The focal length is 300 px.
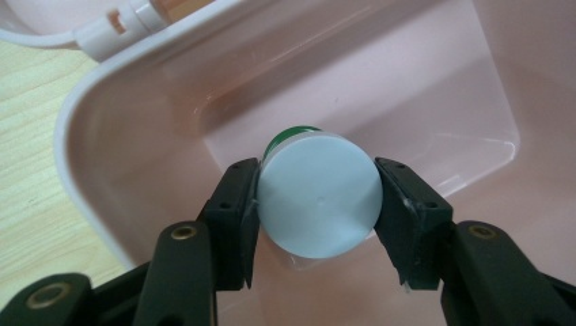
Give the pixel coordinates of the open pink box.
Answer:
[169,95]

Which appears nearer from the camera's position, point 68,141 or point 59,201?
point 68,141

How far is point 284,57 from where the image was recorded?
193mm

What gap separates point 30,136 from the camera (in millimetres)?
192

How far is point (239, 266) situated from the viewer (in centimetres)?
7.6

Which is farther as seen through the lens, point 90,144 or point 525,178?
point 525,178

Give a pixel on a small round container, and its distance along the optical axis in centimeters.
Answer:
(319, 197), 9.2 centimeters

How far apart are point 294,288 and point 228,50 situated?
0.172 metres

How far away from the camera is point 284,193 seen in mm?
91

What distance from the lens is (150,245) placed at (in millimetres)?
93

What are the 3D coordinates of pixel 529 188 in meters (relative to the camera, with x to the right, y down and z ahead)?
(0.162, 0.017, 0.197)

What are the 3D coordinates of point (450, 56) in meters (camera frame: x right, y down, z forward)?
(0.111, -0.074, 0.201)

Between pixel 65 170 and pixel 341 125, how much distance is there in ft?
0.536

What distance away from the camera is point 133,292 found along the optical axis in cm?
6.5

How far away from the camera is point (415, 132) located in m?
0.211

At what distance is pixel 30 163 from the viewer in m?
0.195

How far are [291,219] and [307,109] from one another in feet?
0.401

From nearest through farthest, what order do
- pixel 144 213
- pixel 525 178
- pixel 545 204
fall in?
pixel 144 213, pixel 545 204, pixel 525 178

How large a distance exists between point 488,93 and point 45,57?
0.296 metres
